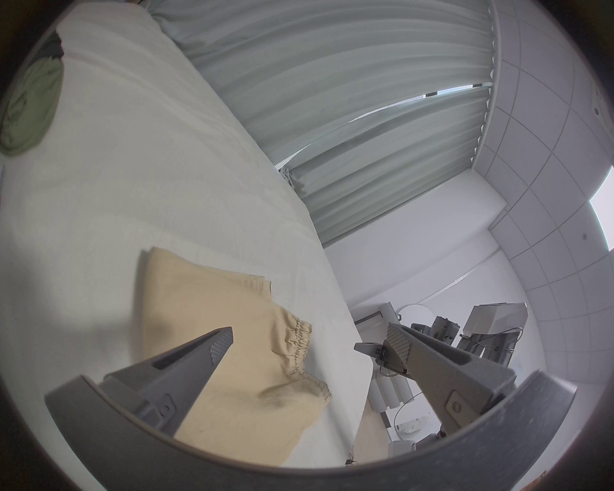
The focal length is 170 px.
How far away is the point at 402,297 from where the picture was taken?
2.149 m

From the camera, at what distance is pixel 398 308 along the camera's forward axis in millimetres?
2128

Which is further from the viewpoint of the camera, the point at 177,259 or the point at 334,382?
the point at 334,382

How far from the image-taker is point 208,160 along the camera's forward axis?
32.0 centimetres

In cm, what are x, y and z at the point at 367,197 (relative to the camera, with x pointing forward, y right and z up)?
(175.2, 67.6, 54.1)

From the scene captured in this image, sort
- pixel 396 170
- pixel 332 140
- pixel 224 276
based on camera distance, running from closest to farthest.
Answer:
pixel 224 276, pixel 332 140, pixel 396 170

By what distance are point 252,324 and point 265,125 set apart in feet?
3.768

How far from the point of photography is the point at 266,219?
0.495 m

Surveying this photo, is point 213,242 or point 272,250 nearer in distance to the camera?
point 213,242

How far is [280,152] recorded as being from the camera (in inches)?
43.43

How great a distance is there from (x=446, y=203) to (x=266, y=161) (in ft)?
7.623

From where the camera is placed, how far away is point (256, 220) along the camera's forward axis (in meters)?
0.426

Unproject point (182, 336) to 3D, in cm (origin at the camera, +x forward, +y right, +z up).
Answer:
(11.1, -10.8, -7.9)

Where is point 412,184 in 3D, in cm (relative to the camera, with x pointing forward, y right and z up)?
(175.1, 129.9, 75.4)

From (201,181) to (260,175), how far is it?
0.428 meters

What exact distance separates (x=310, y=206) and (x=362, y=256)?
95.9cm

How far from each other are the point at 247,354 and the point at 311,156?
132.4 centimetres

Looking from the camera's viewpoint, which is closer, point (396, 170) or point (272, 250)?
point (272, 250)

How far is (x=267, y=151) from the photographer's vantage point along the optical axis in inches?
42.13

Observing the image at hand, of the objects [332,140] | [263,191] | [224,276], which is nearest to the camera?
[224,276]

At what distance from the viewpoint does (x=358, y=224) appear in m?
2.134

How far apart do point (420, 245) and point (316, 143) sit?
68.87 inches

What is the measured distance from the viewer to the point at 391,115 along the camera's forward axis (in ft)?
3.249
